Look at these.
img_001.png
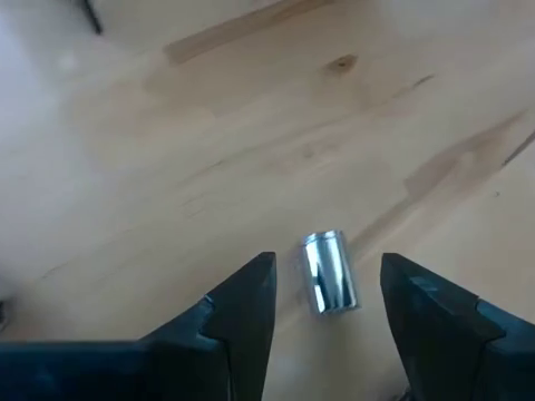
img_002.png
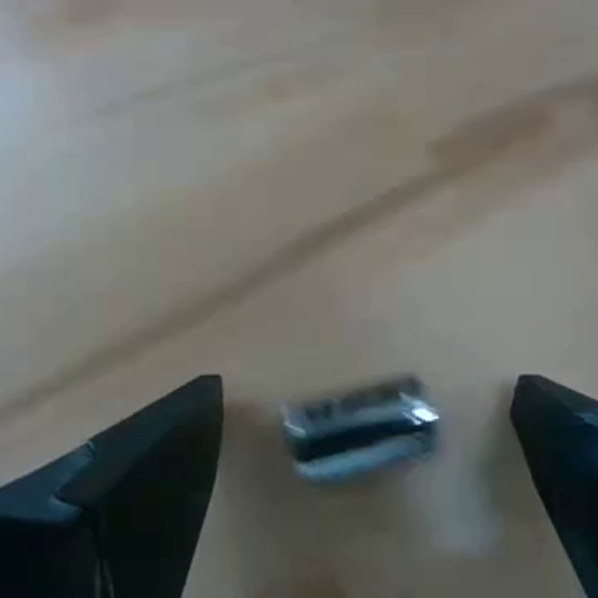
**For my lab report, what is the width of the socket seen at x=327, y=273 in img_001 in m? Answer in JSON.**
{"value_m": 0.015}

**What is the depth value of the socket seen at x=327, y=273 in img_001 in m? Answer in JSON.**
{"value_m": 0.117}

